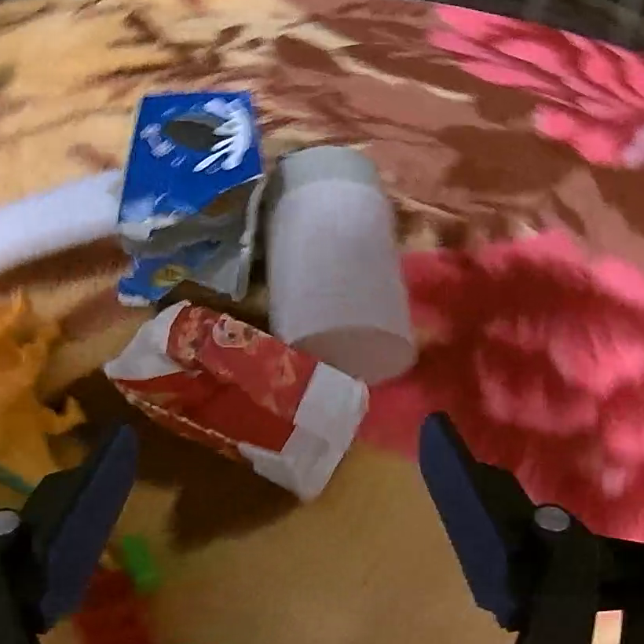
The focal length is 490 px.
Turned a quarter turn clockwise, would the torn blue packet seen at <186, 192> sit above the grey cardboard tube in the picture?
yes
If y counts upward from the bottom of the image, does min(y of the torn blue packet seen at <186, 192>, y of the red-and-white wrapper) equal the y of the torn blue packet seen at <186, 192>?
no
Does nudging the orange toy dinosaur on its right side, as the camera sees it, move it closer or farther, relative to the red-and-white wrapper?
farther
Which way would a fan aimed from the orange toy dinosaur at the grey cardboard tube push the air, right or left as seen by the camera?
right
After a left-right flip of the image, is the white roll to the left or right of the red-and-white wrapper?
right
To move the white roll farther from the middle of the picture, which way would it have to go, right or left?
left
